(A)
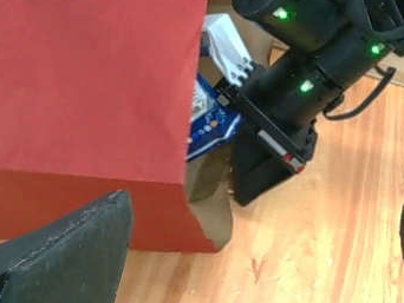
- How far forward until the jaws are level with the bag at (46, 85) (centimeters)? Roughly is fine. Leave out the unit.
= 14
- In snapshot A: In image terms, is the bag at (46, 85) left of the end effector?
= Yep
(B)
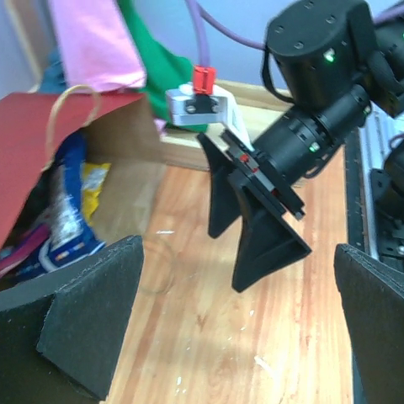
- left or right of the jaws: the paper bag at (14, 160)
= left
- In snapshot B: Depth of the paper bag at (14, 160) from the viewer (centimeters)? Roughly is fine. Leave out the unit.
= 36
